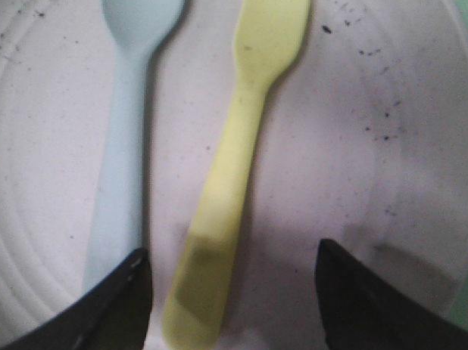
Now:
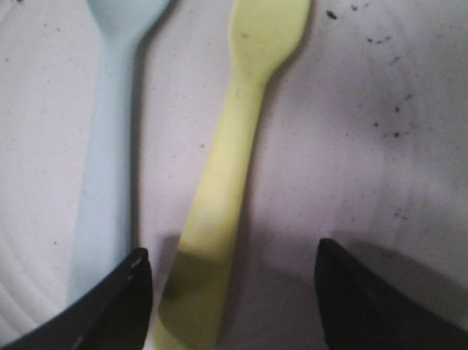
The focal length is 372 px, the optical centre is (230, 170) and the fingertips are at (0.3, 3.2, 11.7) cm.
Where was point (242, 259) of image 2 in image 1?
[244, 252]
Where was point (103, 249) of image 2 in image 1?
[116, 243]
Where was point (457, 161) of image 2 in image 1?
[441, 162]
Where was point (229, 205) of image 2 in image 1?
[232, 202]
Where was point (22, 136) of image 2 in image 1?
[42, 139]
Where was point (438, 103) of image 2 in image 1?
[424, 110]
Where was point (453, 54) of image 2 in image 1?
[437, 65]
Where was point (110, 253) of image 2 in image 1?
[122, 246]
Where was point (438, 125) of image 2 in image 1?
[423, 130]
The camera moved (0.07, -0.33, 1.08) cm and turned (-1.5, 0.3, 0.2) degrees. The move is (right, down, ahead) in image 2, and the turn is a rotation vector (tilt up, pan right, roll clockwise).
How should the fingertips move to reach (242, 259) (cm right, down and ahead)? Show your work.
Same point in image 1: (244, 252)
Lens distortion: small
Without the rotation = (244, 252) rotated by (1.5, -0.3, -0.2) degrees = (242, 242)
Disparity in y = 242 - 259 = -17 px
Pixels from centre = 242 - 170 = 72 px
Depth = (focal length * move down - pixels from centre * move ahead) / disparity = (372 * (-0.33) - 72 * 1.08) / (-17) = (-122.76 - 77.76) / (-17) = -200.52 / (-17) = 11.8 cm
Right of the camera = (x - centre x) * depth / focal length = (242 - 230) * 11.8 / 372 = 0.4 cm
Down from the camera = (y - centre y) * depth / focal length = (259 - 170) * 11.8 / 372 = 2.8 cm
From the fingertips = (right, down, depth) - fingertips = (0.4, 2.8, 11.8) - (0.3, 3.2, 11.7) = (0.1, -0.4, 0.1) cm
Between the fingers? yes
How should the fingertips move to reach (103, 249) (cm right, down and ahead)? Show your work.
Same point in image 1: (116, 243)
Lens distortion: small
Without the rotation = (116, 243) rotated by (1.5, -0.3, -0.2) degrees = (115, 233)
Disparity in y = 233 - 249 = -16 px
Pixels from centre = 233 - 170 = 63 px
Depth = (focal length * move down - pixels from centre * move ahead) / disparity = (372 * (-0.33) - 63 * 1.08) / (-16) = (-122.76 - 68.04) / (-16) = -190.8 / (-16) = 11.9 cm
Right of the camera = (x - centre x) * depth / focal length = (103 - 230) * 11.9 / 372 = -4.1 cm
Down from the camera = (y - centre y) * depth / focal length = (249 - 170) * 11.9 / 372 = 2.5 cm
From the fingertips = (right, down, depth) - fingertips = (-4.1, 2.5, 11.9) - (0.3, 3.2, 11.7) = (-4.4, -0.7, 0.2) cm
Between the fingers? maybe
